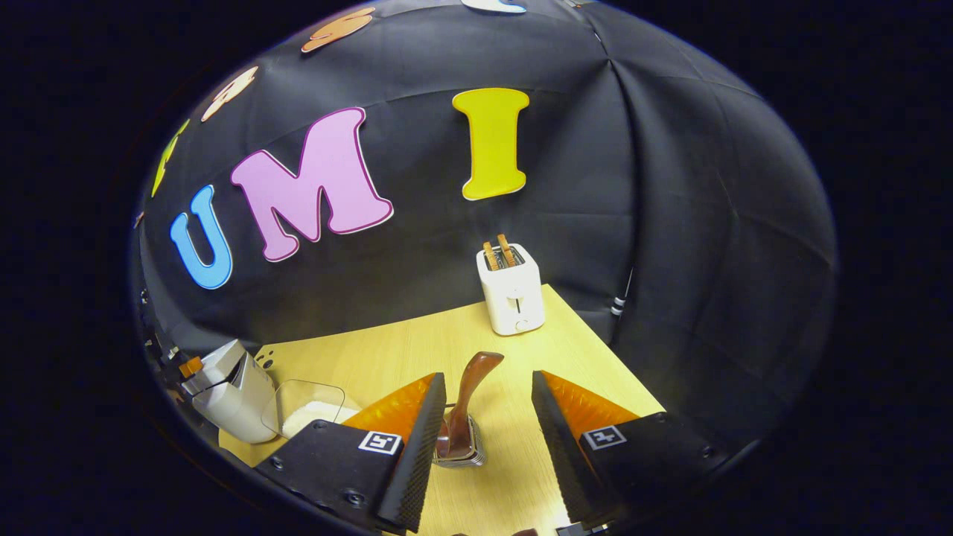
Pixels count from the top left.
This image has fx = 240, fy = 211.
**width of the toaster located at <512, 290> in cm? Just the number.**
11.4

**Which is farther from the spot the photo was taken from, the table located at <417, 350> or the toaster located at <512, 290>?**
table

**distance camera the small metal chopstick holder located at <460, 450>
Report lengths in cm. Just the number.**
19.8

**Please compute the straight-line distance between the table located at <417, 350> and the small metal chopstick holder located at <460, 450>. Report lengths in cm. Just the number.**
34.9

